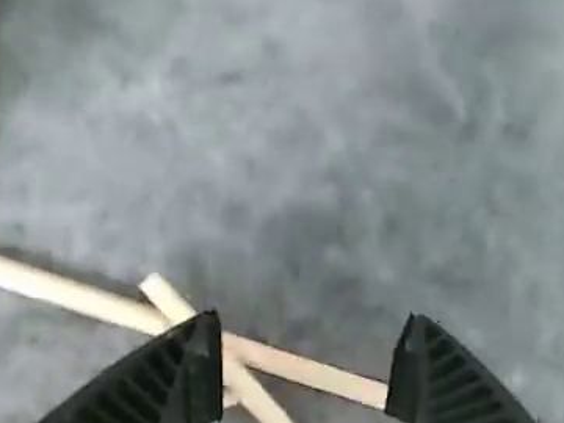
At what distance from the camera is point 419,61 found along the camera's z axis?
6.71 inches

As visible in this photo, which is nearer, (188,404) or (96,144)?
(188,404)

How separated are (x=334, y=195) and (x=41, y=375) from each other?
0.253 feet

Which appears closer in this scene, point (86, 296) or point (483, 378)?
point (483, 378)

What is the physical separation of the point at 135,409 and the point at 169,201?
67 millimetres

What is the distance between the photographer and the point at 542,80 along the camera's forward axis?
0.17 m

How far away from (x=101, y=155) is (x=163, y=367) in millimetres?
64

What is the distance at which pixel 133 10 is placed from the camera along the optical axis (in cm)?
16.1

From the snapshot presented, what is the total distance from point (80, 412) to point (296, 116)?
0.298 feet

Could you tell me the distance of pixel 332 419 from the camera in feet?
0.54

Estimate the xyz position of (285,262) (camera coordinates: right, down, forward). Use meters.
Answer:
(0.001, 0.012, 0.164)

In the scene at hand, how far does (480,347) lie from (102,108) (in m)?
0.10

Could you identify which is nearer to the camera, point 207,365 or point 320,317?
point 207,365

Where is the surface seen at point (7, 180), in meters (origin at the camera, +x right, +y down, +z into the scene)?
(-0.061, -0.007, 0.155)

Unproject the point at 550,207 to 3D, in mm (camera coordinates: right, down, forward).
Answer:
(65, -1, 175)

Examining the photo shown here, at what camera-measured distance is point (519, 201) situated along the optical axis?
0.17m

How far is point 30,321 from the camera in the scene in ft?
0.51

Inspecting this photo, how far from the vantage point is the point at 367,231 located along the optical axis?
0.17 metres

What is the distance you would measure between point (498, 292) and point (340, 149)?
0.167 ft

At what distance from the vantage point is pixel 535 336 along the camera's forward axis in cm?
17.3

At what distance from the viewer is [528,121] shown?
17.4 centimetres
